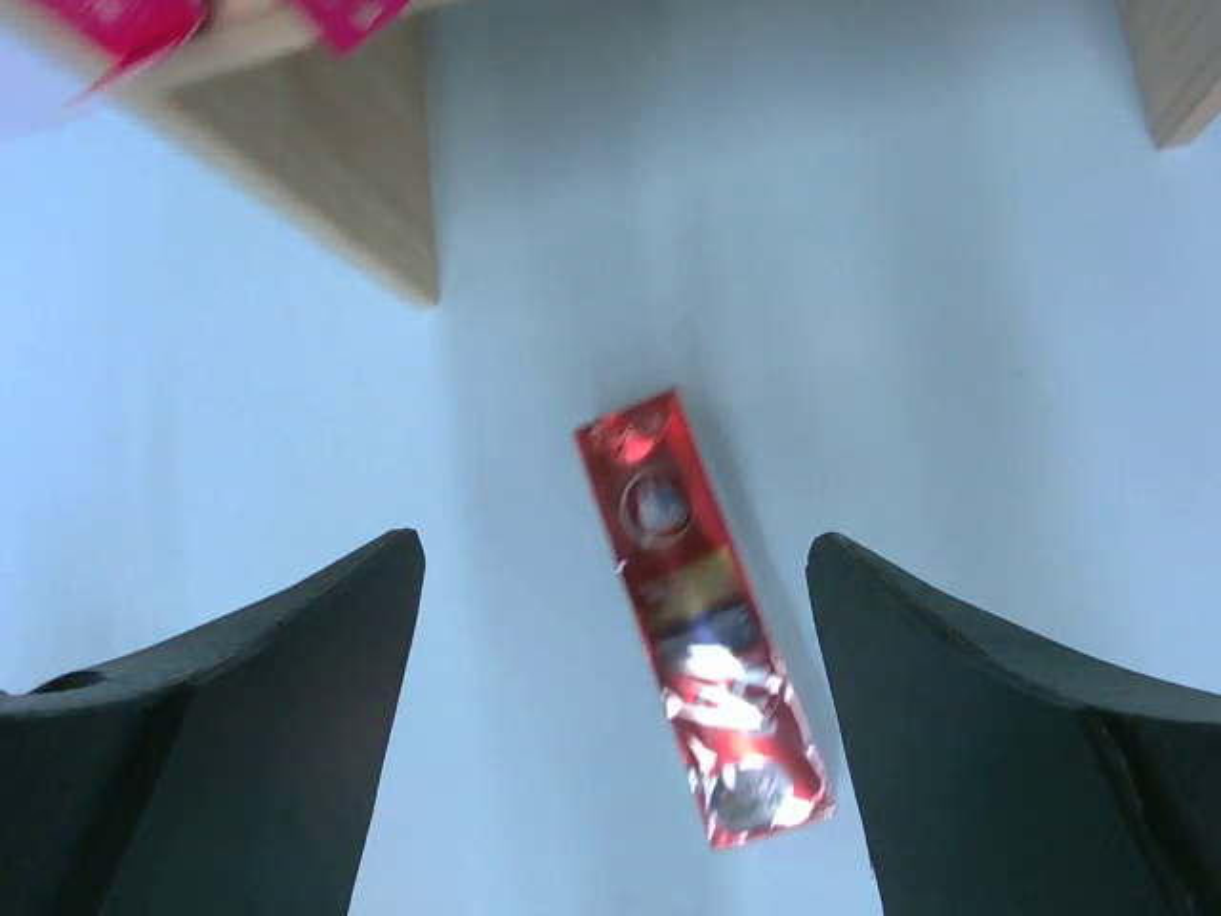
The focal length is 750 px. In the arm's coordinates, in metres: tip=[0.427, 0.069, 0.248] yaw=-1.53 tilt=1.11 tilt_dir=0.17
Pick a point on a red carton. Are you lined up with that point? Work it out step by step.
Red carton: pixel (756, 773)
Going straight down, the gripper lands at: (728, 585)
Offset right in the image ~ 0.010 m
Offset up in the image ~ -0.078 m
Image right, in the arm's axes = (cos(yaw), sin(yaw)) = (cos(-1.53), sin(-1.53)) = (0.041, -0.999)
Image up, in the arm's axes = (-sin(yaw), cos(yaw)) = (0.999, 0.041)
Move = offset right * image right + offset up * image up = 0.010 * (0.041, -0.999) + (-0.078) * (0.999, 0.041) = (-0.078, -0.013) m
Target = tip + move = (0.427, 0.069) + (-0.078, -0.013) = (0.349, 0.056) m
Length of the move = sqrt((-0.078)**2 + (-0.013)**2) = 0.079 m
Lined up (within 0.02 m)? 0.079 >= 0.02, so no
